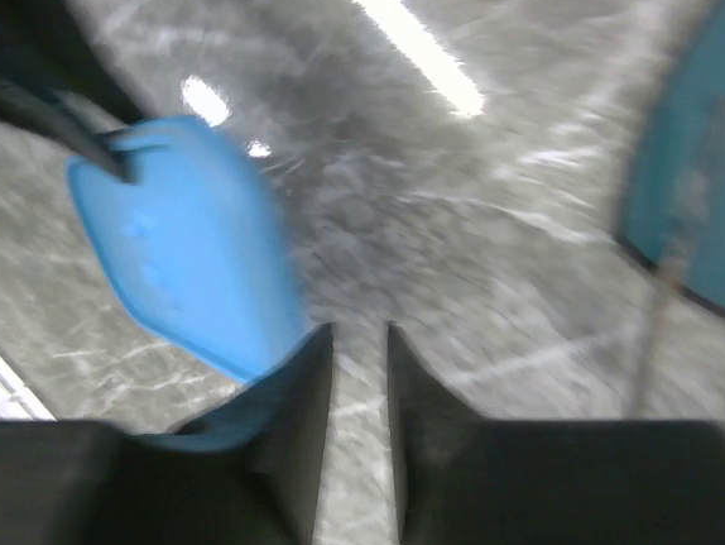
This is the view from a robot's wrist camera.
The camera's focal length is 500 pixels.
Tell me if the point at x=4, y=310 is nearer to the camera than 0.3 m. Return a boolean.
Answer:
False
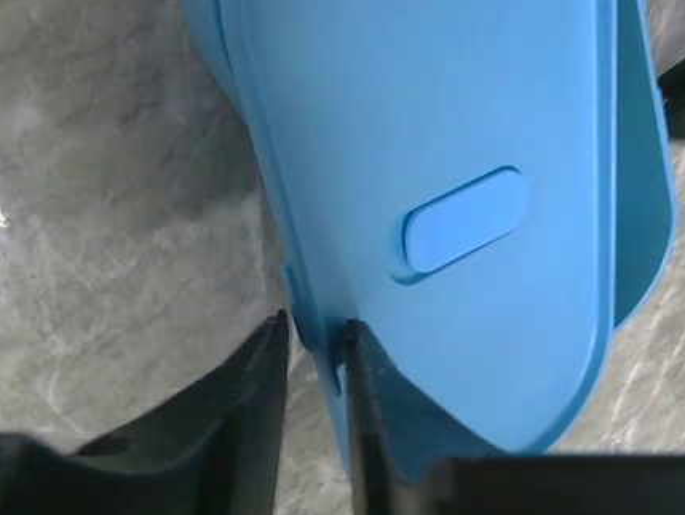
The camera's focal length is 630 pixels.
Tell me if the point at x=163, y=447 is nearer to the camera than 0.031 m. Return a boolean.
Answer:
False
